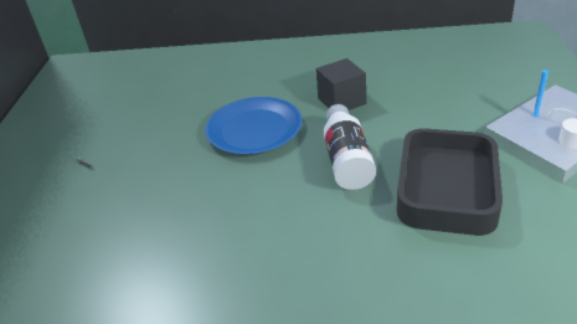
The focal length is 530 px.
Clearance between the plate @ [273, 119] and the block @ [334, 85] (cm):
4.4 cm
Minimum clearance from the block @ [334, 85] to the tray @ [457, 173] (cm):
11.8 cm
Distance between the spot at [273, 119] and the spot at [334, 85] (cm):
9.9 cm
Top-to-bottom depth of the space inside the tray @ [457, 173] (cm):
2.4 cm
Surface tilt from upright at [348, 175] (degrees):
0°
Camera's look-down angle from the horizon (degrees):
40°
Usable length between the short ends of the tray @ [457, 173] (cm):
12.5 cm
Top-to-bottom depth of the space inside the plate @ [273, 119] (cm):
0.9 cm
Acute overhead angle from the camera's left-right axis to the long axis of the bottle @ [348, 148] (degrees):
84°
